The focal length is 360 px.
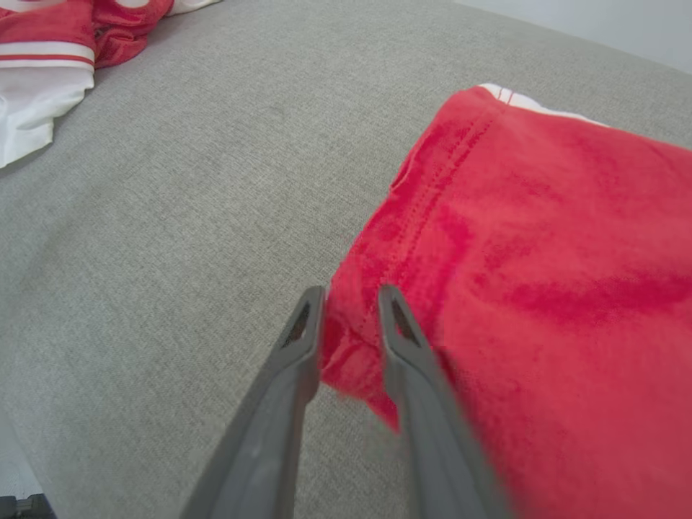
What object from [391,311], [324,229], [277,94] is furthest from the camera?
[277,94]

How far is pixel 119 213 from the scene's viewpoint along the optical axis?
212mm

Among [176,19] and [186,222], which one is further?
[176,19]

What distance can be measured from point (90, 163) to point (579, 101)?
12.32 inches

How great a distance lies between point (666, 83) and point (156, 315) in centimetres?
33.7

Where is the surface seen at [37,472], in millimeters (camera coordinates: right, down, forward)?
(-139, 95, 151)

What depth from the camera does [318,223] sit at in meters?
0.181

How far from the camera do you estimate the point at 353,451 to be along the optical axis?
0.124 m

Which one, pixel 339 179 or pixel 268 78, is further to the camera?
pixel 268 78

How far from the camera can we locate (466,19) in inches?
11.51

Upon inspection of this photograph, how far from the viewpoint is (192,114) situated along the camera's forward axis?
250 millimetres

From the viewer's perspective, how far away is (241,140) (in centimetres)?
22.5

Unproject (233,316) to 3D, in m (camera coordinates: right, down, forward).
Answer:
(-0.052, 0.026, 0.163)

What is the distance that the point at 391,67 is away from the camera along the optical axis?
252mm

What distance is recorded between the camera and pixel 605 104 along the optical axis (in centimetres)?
20.7

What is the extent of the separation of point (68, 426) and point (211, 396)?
7.3 centimetres

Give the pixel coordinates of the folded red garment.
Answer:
(587, 288)

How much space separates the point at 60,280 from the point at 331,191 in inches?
6.19
